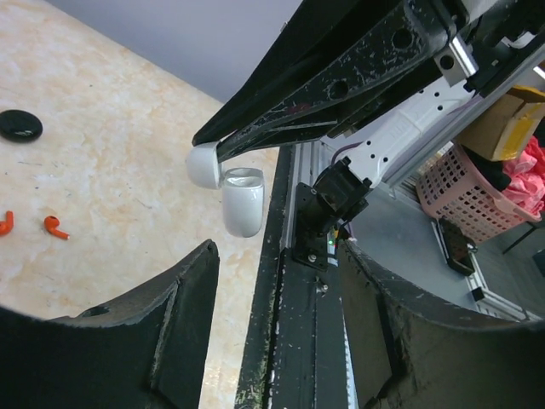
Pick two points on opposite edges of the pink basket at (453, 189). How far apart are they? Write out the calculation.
Actual size ≈ 25.3 cm
Edges: (430, 168), (502, 232)
Size in the image = √((502 - 430)² + (232 - 168)²) = 96 px
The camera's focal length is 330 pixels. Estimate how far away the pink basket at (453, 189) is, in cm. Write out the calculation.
Distance = focal length × actual size / size in the image = 330 × 25.3 / 96 = 87.0 cm
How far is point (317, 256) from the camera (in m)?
0.572
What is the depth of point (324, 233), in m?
0.599
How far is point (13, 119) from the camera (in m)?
0.417
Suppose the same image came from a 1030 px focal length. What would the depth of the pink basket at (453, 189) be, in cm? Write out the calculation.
Distance = focal length × actual size / size in the image = 1030 × 25.3 / 96 = 271.4 cm
